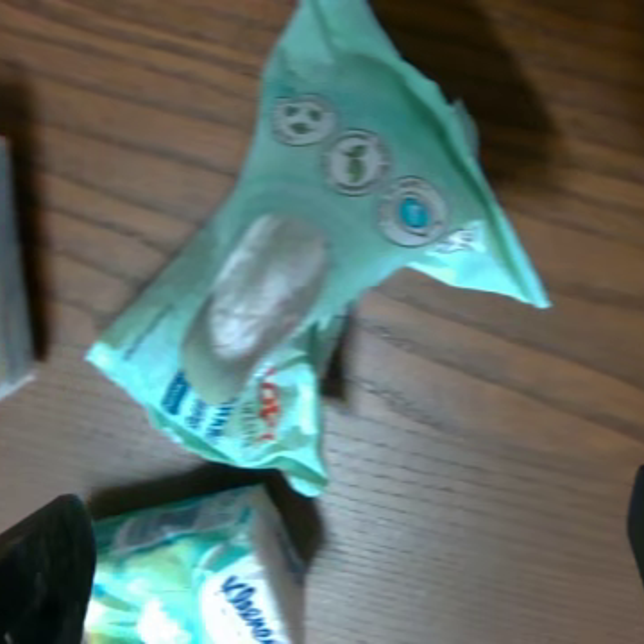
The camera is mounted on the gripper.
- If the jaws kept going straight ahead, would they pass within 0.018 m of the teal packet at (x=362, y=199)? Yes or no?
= no
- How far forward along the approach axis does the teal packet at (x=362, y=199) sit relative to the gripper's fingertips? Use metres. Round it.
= 0.04
